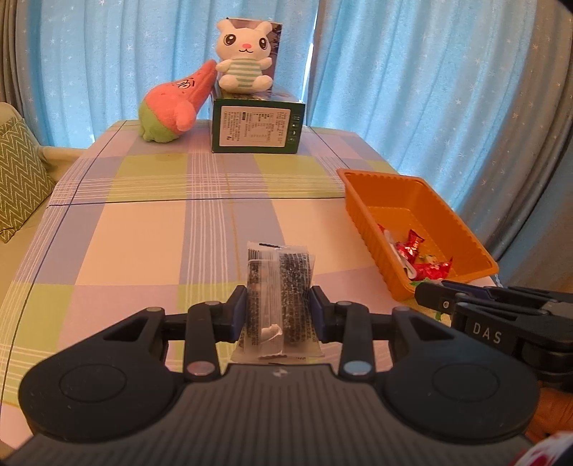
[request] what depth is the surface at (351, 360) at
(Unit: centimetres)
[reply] 6.3
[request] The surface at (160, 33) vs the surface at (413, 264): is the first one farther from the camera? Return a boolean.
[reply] true
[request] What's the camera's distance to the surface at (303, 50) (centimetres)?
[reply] 68.0
